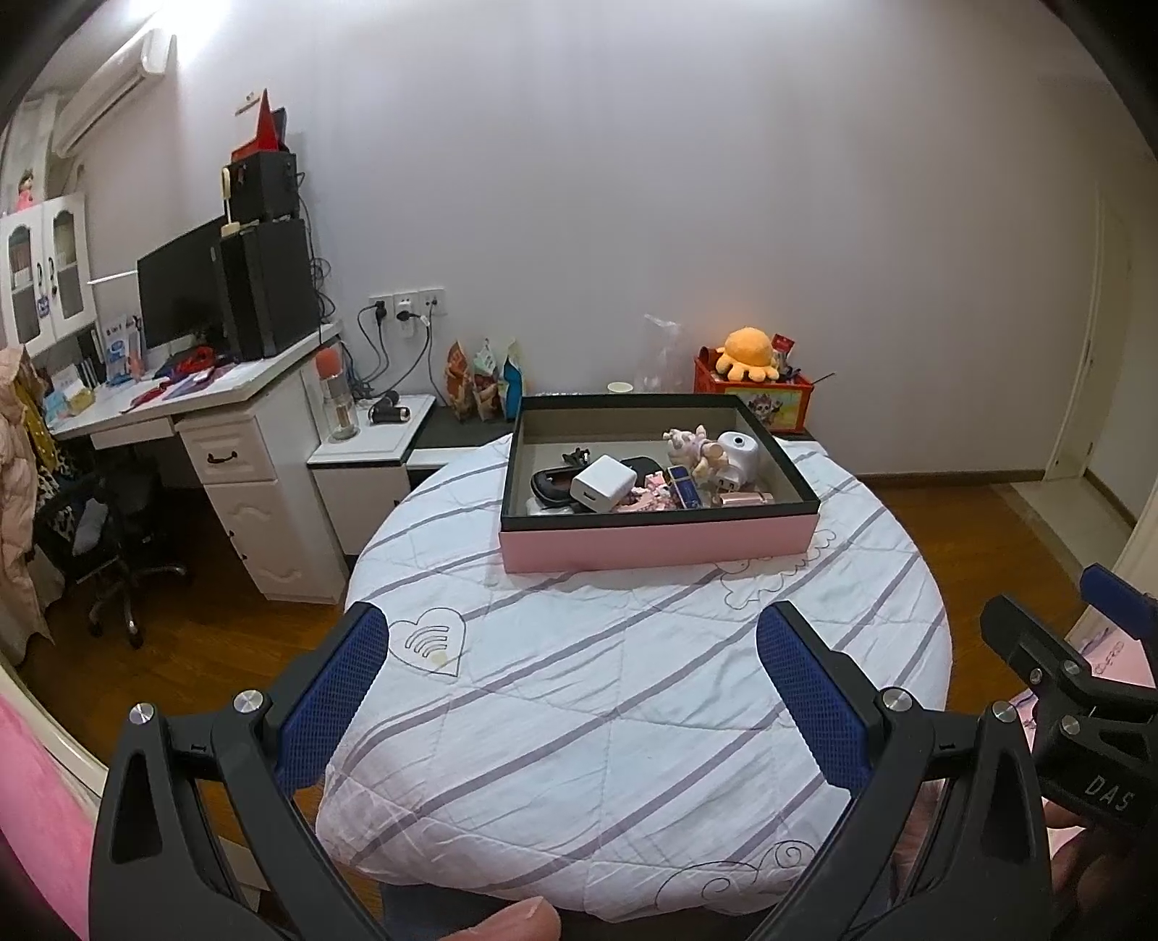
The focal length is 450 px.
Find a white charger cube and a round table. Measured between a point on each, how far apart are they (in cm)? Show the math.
White charger cube: pixel (603, 483), depth ≈ 38.9 cm
Round table: pixel (616, 695), depth ≈ 27.0 cm
Gap in the image plane ≈ 13.9 cm
Depth gap = 38.9 - 27.0 = 11.9 cm
Straight-line distance = √(gap in the image plane² + depth gap²) = √(13.9² + 11.9²) = 18.3 cm
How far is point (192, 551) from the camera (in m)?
1.364
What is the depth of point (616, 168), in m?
1.032
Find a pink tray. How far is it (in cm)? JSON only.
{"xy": [656, 540], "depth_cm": 36.0}
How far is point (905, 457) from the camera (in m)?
1.564
